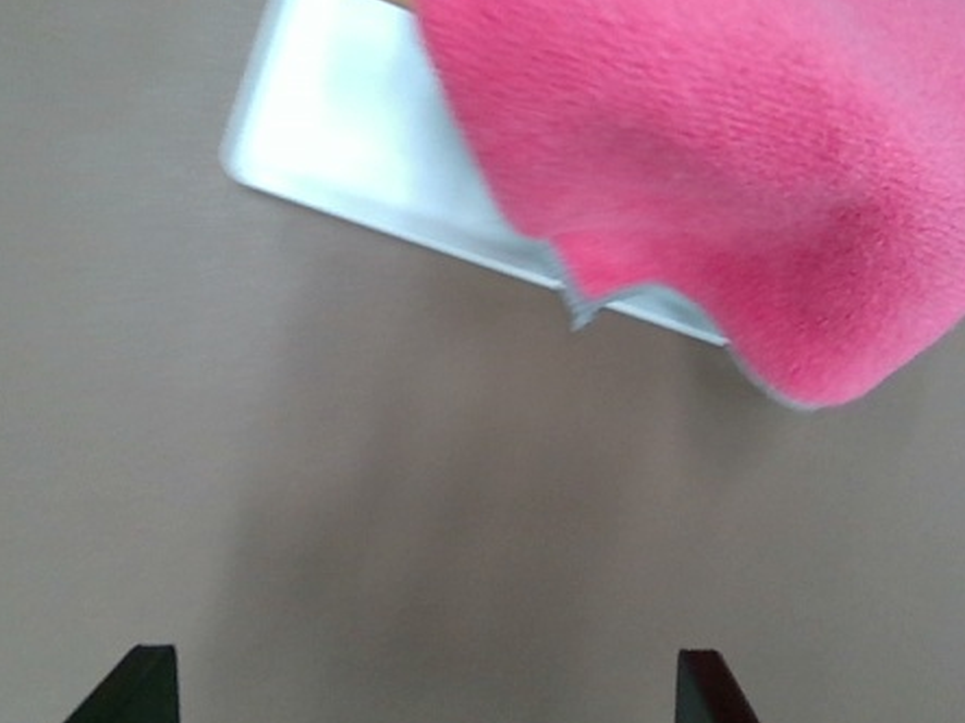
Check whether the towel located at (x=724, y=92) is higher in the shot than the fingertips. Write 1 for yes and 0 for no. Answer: 1.
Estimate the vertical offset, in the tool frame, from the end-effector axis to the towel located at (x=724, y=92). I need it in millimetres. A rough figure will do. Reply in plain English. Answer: Nudge it 106 millimetres up.
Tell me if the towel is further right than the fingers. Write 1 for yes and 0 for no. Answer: 1
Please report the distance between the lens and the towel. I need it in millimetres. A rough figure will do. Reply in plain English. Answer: 140 millimetres from the camera.
